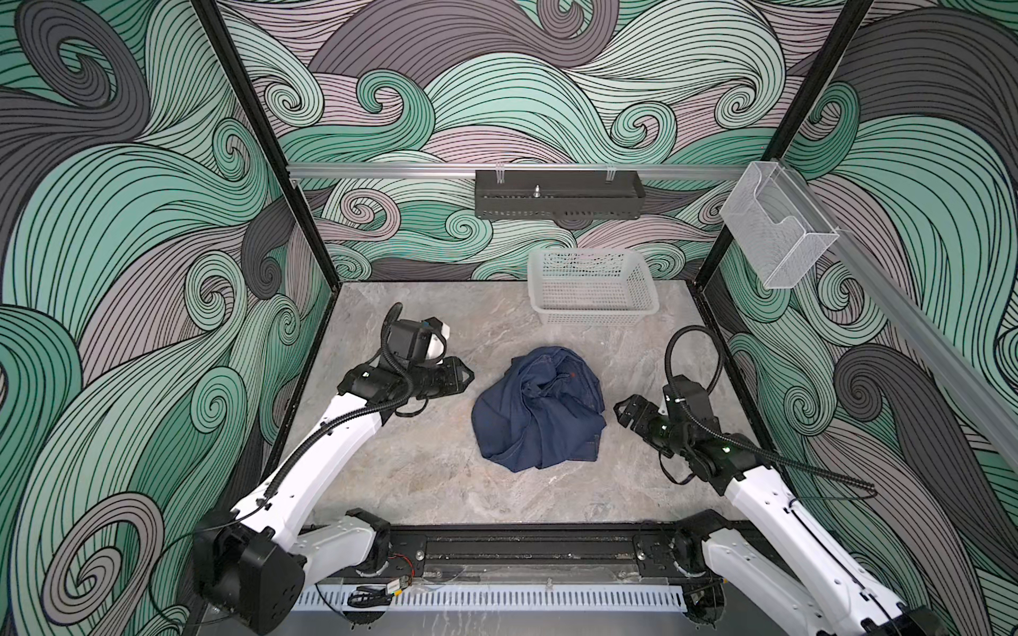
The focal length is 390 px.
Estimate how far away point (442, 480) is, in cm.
84.6
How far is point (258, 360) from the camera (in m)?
0.904
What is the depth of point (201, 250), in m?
0.732
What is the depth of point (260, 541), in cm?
38.3
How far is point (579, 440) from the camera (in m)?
0.847
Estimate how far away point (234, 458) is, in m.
0.811
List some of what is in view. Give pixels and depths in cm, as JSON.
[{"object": "white perforated plastic basket", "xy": [568, 285], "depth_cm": 123.9}]
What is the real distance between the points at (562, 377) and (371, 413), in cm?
53.4
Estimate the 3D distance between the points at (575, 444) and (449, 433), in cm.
29.5
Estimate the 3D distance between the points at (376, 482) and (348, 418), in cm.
43.0
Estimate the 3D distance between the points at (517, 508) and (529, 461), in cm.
9.6
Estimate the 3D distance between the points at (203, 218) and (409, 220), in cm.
49.9
